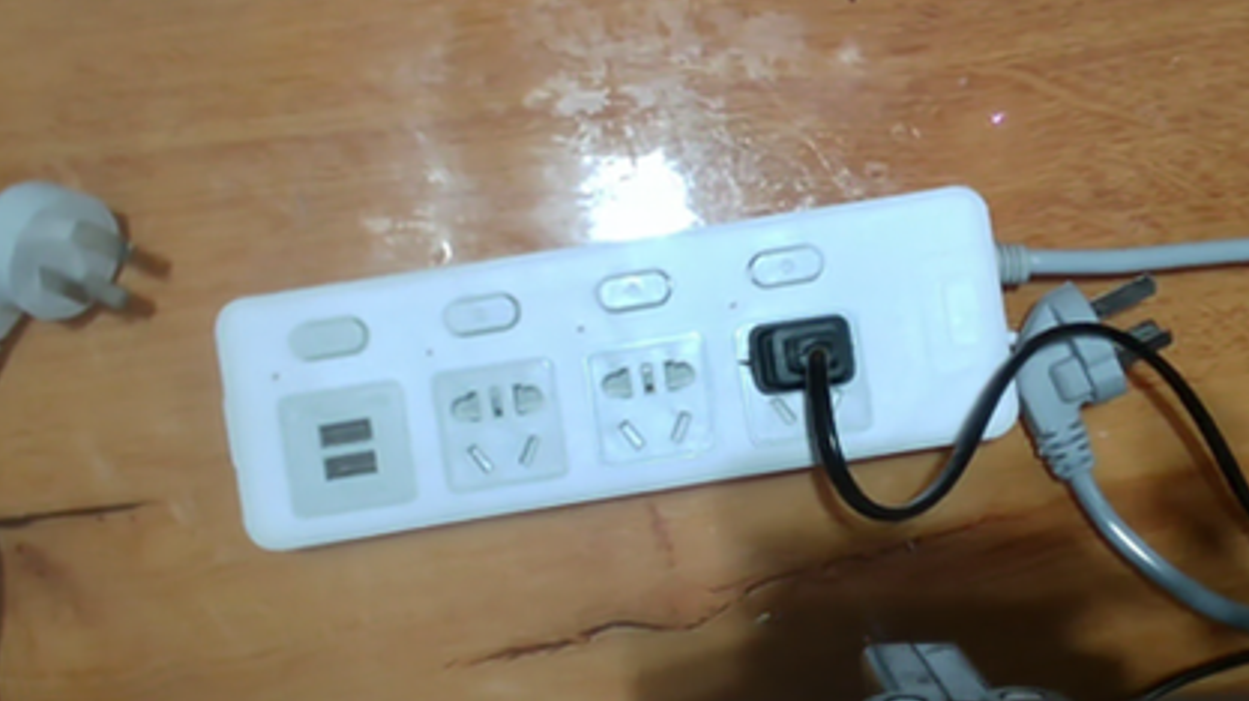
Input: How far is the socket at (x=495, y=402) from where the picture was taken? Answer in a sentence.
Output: It's roughly 36.7 centimeters from the lens.
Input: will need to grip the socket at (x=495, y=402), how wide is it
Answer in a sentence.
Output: I'd estimate 3.2 centimeters.
